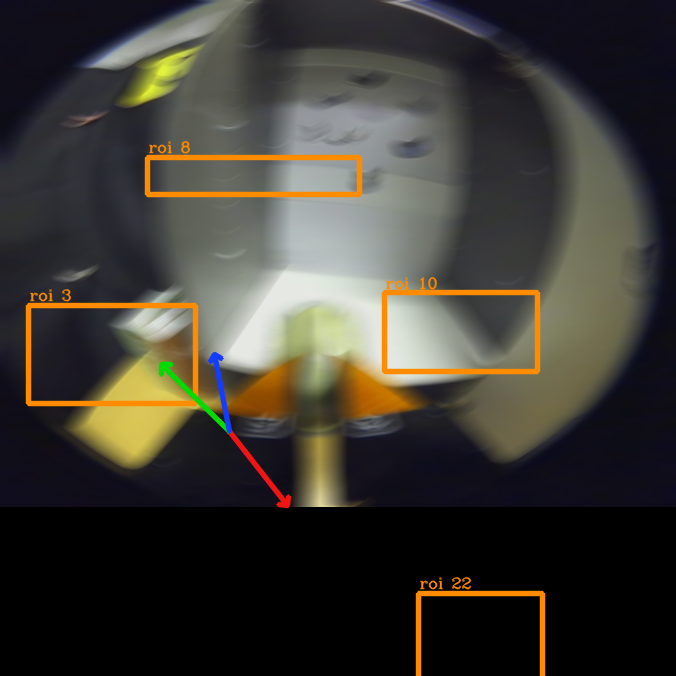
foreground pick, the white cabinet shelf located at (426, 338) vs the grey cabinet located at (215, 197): grey cabinet
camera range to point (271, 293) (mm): 337
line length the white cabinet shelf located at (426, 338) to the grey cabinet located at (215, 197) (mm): 299
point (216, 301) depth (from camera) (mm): 199
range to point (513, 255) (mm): 228
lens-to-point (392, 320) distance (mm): 298
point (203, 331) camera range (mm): 170
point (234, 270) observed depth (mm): 240
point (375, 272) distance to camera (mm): 451
